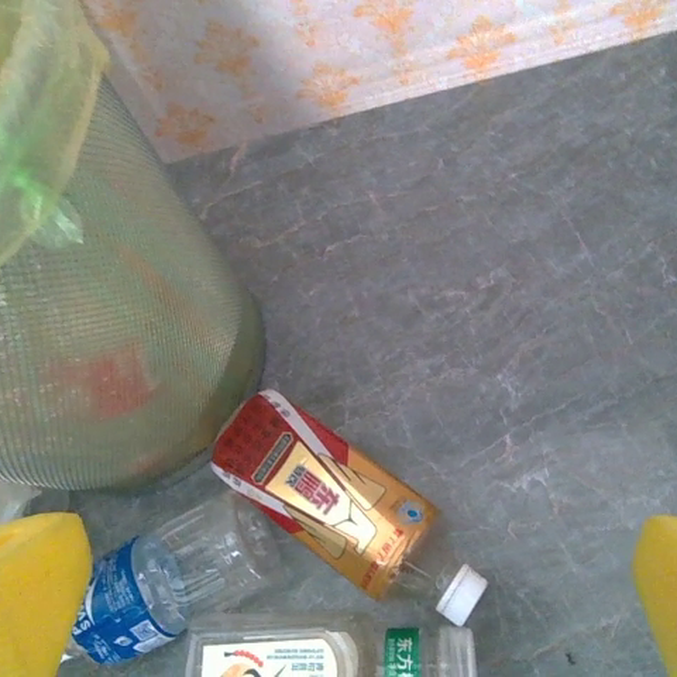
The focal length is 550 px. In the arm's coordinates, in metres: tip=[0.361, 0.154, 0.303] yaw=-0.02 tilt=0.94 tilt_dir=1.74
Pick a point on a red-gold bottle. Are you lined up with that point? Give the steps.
Red-gold bottle: pixel (326, 494)
Going straight down, the gripper lands at: (468, 587)
Gap right in the picture ≈ -0.077 m
Gap up in the picture ≈ 0.049 m
Picture right, in the arm's axes = (cos(yaw), sin(yaw)) = (cos(-0.02), sin(-0.02)) = (1.000, -0.020)
Picture up, in the arm's axes = (-sin(yaw), cos(yaw)) = (0.020, 1.000)
Move = gap right × picture right + gap up × picture up = -0.077 × (1.000, -0.020) + 0.049 × (0.020, 1.000) = (-0.076, 0.051) m
Goal = tip + move = (0.361, 0.154) + (-0.076, 0.051) = (0.285, 0.205) m
Length of the move = √((-0.076)² + 0.051²) = 0.092 m
Lined up (within 0.02 m)? 0.092 ≥ 0.02, so no
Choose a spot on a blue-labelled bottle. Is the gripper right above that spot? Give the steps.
Blue-labelled bottle: pixel (169, 573)
Going straight down, the gripper lands at: (468, 587)
Gap right in the picture ≈ -0.177 m
Gap up in the picture ≈ 0.008 m
Picture right, in the arm's axes = (cos(yaw), sin(yaw)) = (cos(-0.02), sin(-0.02)) = (1.000, -0.020)
Picture up, in the arm's axes = (-sin(yaw), cos(yaw)) = (0.020, 1.000)
Move = gap right × picture right + gap up × picture up = -0.177 × (1.000, -0.020) + 0.008 × (0.020, 1.000) = (-0.177, 0.012) m
Goal = tip + move = (0.361, 0.154) + (-0.177, 0.012) = (0.184, 0.166) m
Length of the move = √((-0.177)² + 0.012²) = 0.177 m
Lined up (within 0.02 m)? 0.177 ≥ 0.02, so no
